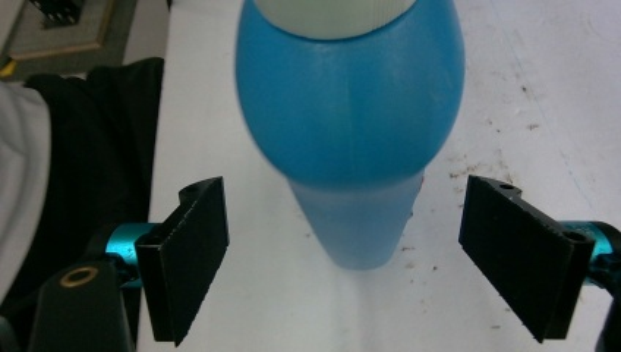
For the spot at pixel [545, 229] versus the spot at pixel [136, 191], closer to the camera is the spot at pixel [545, 229].
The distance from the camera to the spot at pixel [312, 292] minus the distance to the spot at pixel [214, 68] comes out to -82mm.
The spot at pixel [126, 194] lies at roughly 287mm from the camera.
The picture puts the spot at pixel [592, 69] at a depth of 233mm.
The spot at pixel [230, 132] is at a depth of 260mm.
